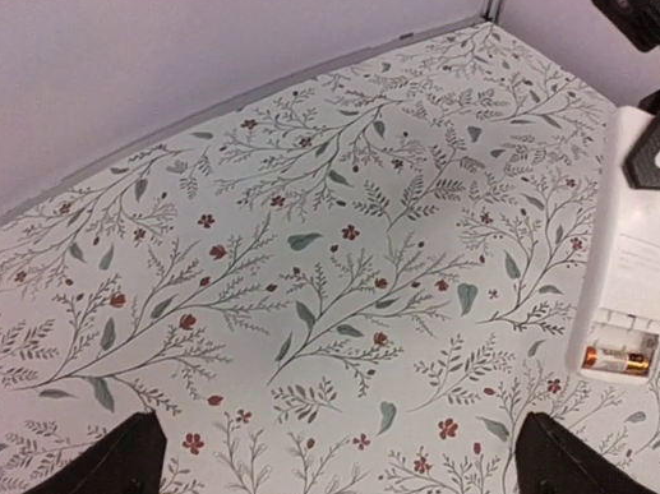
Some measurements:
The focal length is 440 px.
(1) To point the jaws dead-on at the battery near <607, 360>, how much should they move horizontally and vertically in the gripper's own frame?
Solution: To line the gripper up with the battery near <607, 360> in its own frame, it should move 12.1 cm right and 4.0 cm down.
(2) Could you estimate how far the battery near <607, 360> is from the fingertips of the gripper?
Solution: The Euclidean distance from the gripper fingertips to the battery near <607, 360> is 14.2 cm.
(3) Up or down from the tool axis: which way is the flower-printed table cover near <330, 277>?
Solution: For pointing at the flower-printed table cover near <330, 277>, the required vertical shift in the gripper frame is down.
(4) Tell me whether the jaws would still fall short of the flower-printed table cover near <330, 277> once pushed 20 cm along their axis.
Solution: yes
